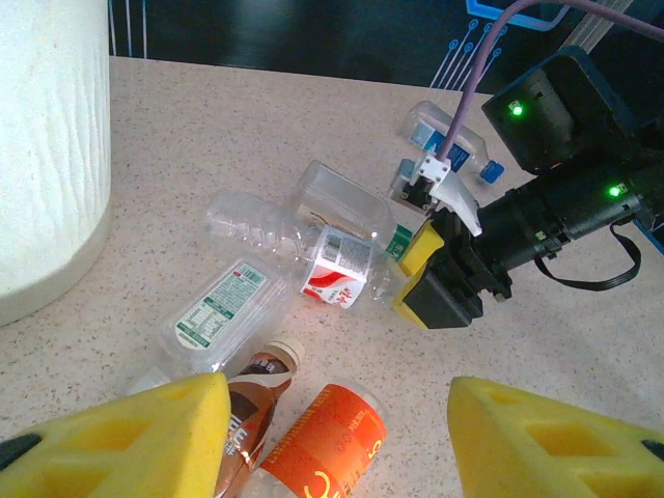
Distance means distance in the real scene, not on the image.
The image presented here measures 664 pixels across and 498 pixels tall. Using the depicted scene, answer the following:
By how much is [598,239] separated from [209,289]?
619mm

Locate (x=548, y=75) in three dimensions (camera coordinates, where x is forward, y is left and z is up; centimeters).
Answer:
(25.5, -13.8, 11.1)

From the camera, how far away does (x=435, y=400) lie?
0.37 meters

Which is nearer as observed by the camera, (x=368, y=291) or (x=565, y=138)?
(x=565, y=138)

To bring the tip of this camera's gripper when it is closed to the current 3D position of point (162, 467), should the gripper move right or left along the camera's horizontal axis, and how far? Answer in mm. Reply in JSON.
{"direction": "left", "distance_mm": 27}

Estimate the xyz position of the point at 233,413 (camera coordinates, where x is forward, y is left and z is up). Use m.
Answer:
(0.260, 0.063, -0.107)

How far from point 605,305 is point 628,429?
1.896ft

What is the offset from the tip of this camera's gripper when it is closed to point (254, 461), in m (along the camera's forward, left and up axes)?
(0.170, 0.052, -0.105)

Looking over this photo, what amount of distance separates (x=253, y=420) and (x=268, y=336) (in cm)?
7.9

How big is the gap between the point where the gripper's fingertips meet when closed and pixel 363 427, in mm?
204

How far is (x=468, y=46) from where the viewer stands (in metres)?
0.72

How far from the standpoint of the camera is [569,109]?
0.26 m

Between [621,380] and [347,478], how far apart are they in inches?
15.39

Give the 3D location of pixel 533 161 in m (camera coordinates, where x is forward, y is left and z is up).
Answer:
(0.287, -0.144, 0.062)

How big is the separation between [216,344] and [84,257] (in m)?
0.14

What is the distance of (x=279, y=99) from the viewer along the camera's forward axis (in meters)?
0.59

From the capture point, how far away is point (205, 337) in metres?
0.28

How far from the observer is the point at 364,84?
0.69 m

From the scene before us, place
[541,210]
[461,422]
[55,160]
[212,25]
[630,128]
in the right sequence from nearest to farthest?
[461,422], [55,160], [630,128], [541,210], [212,25]

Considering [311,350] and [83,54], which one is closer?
[83,54]

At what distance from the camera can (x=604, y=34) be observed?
75.4 centimetres

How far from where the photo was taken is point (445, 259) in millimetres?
320

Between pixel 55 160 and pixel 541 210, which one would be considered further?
pixel 541 210

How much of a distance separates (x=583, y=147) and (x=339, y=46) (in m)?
0.47

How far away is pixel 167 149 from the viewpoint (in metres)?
0.46

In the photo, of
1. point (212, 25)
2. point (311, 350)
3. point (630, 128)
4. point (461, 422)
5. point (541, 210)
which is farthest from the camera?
point (212, 25)

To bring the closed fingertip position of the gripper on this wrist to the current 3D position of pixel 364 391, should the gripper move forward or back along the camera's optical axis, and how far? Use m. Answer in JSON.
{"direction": "forward", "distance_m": 0.199}
